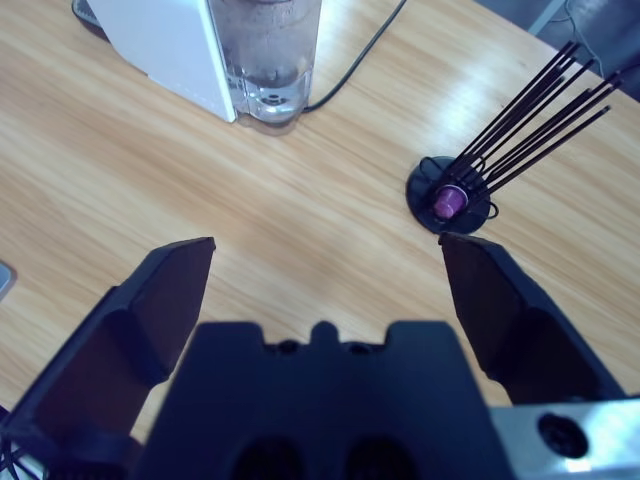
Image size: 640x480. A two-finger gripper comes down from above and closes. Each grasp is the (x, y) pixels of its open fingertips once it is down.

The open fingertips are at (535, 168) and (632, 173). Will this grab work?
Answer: No

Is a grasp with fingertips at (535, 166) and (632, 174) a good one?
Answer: No

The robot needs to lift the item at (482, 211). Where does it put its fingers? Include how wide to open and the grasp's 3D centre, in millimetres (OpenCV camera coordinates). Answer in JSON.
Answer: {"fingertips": [[521, 66], [585, 131]], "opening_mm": 70, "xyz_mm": [172, -119, 223]}

